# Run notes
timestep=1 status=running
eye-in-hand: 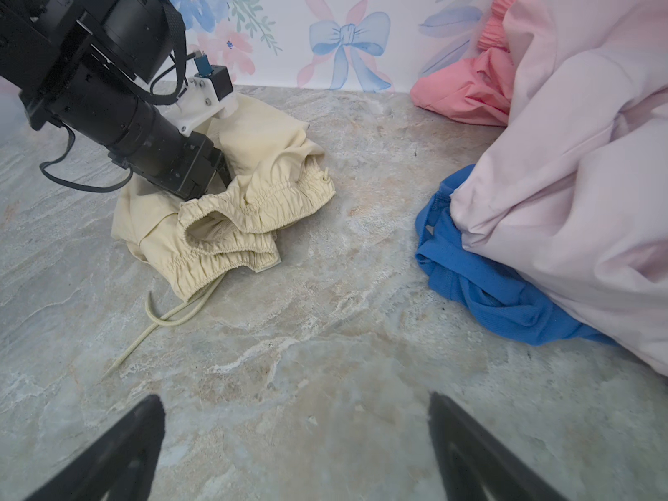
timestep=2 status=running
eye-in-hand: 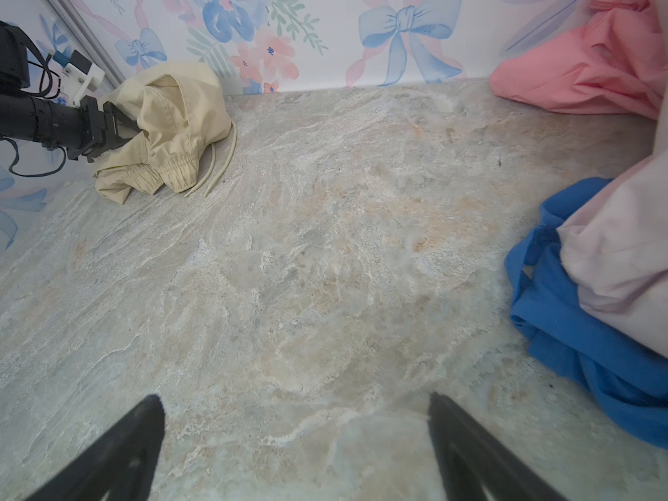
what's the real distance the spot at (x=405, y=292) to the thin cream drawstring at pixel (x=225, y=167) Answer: 348 millimeters
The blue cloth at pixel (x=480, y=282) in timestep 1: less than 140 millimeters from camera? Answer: no
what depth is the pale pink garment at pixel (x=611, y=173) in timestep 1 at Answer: 218 millimeters
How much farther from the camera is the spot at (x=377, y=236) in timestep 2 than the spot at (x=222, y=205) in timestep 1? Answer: 77 millimeters
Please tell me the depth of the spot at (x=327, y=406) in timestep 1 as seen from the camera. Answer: 256 millimeters
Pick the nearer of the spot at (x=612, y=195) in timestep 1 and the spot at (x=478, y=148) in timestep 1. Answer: the spot at (x=612, y=195) in timestep 1
